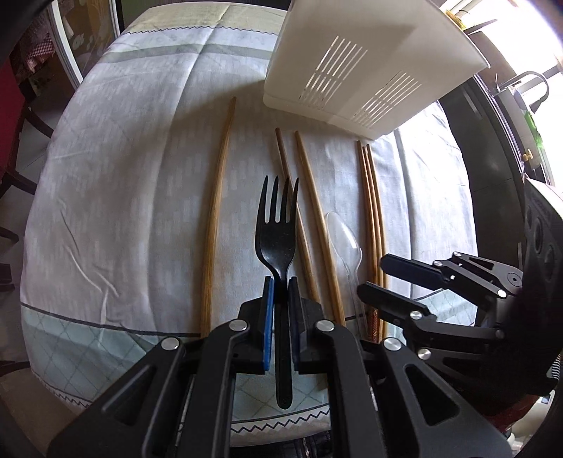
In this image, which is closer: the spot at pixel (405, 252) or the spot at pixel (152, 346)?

the spot at pixel (152, 346)

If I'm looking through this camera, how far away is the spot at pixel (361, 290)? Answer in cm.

~14.5 centimeters

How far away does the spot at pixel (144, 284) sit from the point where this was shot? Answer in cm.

~13.0 centimeters

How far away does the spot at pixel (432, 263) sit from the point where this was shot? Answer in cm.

~13.9 centimeters

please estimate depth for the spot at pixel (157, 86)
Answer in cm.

~15.3 centimeters

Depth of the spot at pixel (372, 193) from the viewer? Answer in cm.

~19.3 centimeters

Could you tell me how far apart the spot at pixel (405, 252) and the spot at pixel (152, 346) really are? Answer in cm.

~24.7 centimeters

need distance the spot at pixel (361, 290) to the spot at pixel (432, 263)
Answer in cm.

~6.4 centimeters

